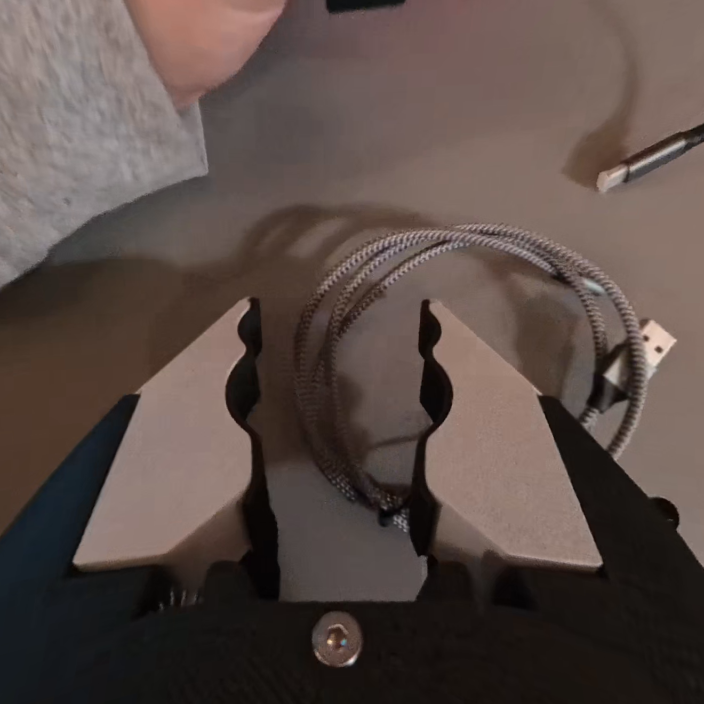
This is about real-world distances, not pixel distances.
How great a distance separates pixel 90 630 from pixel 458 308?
14.6 cm

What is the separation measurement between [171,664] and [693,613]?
6.5 cm

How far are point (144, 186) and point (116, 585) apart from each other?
0.14 m

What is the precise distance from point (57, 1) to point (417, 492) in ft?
0.50

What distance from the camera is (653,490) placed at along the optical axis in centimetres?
15.8

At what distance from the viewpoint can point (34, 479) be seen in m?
0.15

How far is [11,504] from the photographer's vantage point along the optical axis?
0.487ft

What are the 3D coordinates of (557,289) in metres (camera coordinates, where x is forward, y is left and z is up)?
(0.172, -0.081, 0.025)

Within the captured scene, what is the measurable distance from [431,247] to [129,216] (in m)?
0.12

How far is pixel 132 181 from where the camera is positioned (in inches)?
5.77

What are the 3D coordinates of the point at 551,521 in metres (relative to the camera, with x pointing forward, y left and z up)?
(0.069, -0.031, -0.026)

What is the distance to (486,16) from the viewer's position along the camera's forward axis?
0.637 ft

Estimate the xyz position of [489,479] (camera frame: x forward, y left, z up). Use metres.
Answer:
(0.075, -0.023, -0.022)

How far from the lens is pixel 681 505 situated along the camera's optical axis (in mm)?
158

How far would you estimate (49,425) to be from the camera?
154 millimetres

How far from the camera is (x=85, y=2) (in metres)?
0.11

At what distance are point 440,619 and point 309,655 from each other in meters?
0.02

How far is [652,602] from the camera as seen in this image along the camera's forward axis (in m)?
0.06
